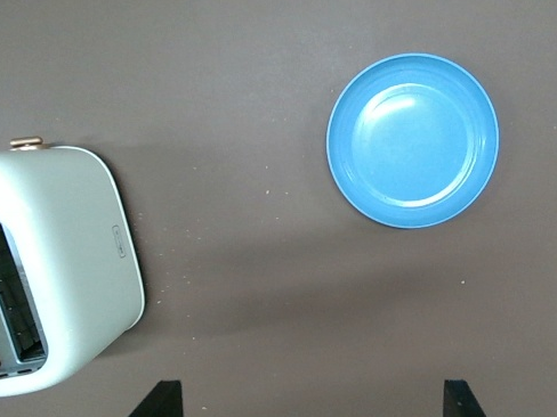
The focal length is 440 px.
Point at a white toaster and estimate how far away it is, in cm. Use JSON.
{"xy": [58, 288], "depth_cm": 38.9}
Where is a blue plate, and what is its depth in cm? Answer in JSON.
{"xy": [413, 127], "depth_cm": 51.6}
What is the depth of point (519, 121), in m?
0.53
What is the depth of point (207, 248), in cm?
54.4
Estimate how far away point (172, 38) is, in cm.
49.8
